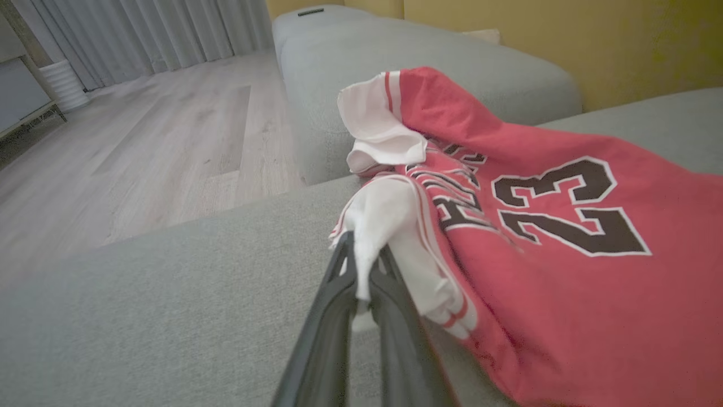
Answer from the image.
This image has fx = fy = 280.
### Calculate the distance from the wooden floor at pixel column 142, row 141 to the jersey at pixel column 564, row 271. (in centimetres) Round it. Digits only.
187

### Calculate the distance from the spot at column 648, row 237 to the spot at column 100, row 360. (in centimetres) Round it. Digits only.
35

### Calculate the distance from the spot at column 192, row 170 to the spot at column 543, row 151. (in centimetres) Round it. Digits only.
125

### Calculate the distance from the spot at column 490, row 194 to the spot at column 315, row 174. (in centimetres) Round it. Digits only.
36

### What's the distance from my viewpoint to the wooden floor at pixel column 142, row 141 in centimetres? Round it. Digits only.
144

